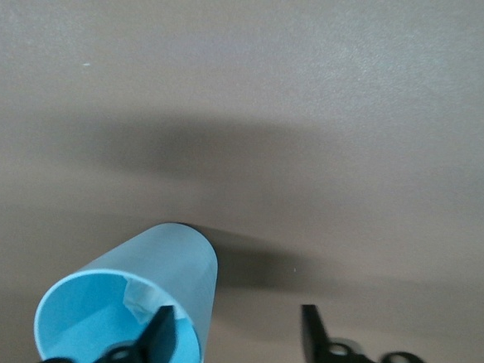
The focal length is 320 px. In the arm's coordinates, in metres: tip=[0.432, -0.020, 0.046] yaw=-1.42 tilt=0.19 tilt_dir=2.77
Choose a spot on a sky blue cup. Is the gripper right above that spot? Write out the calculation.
Sky blue cup: at (100, 307)
Going straight down, the gripper lands at: (250, 266)
Error right in the image ~ -0.084 m
Error up in the image ~ -0.008 m
Image right, in the arm's axes = (cos(yaw), sin(yaw)) = (cos(-1.42), sin(-1.42)) = (0.150, -0.989)
Image up, in the arm's axes = (-sin(yaw), cos(yaw)) = (0.989, 0.150)
Move = error right * image right + error up * image up = -0.084 * (0.150, -0.989) + (-0.008) * (0.989, 0.150) = (-0.021, 0.082) m
Goal = tip + move = (0.432, -0.020) + (-0.021, 0.082) = (0.411, 0.062) m
Distance to move = sqrt((-0.021)**2 + 0.082**2) = 0.085 m
Lined up (within 0.02 m)? 0.085 >= 0.02, so no
